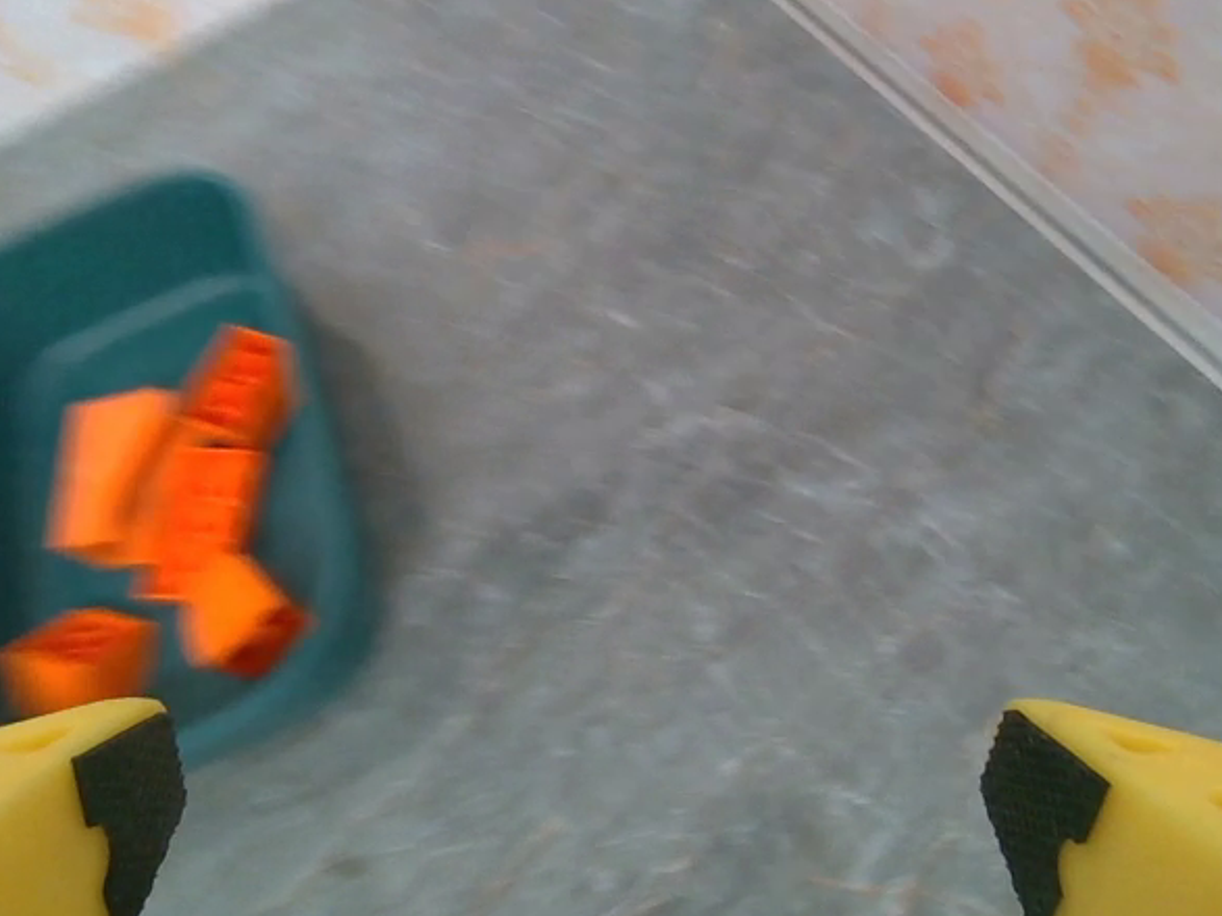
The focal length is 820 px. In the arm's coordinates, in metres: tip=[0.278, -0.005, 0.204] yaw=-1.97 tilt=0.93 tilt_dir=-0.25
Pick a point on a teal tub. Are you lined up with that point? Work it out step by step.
Teal tub: pixel (30, 252)
Where the gripper would land if it went straight down: (695, 803)
Gap right in the picture ≈ -0.267 m
Gap up in the picture ≈ 0.215 m
Picture right, in the arm's axes = (cos(yaw), sin(yaw)) = (cos(-1.97), sin(-1.97)) = (-0.389, -0.921)
Picture up, in the arm's axes = (-sin(yaw), cos(yaw)) = (0.921, -0.389)
Move = gap right * picture right + gap up * picture up = -0.267 * (-0.389, -0.921) + 0.215 * (0.921, -0.389) = (0.302, 0.162) m
New position = tip + move = (0.278, -0.005) + (0.302, 0.162) = (0.580, 0.157) m
Length of the move = sqrt(0.302^2 + 0.162^2) = 0.343 m
Lined up (within 0.02 m)? 0.343 >= 0.02, so no
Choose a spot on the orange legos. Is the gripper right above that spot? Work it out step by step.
Orange legos: pixel (177, 504)
Where the gripper would land if it went straight down: (695, 803)
Gap right in the picture ≈ -0.197 m
Gap up in the picture ≈ 0.109 m
Picture right, in the arm's axes = (cos(yaw), sin(yaw)) = (cos(-1.97), sin(-1.97)) = (-0.389, -0.921)
Picture up, in the arm's axes = (-sin(yaw), cos(yaw)) = (0.921, -0.389)
Move = gap right * picture right + gap up * picture up = -0.197 * (-0.389, -0.921) + 0.109 * (0.921, -0.389) = (0.177, 0.139) m
New position = tip + move = (0.278, -0.005) + (0.177, 0.139) = (0.455, 0.134) m
Length of the move = sqrt(0.177^2 + 0.139^2) = 0.225 m
Lined up (within 0.02 m)? 0.225 >= 0.02, so no
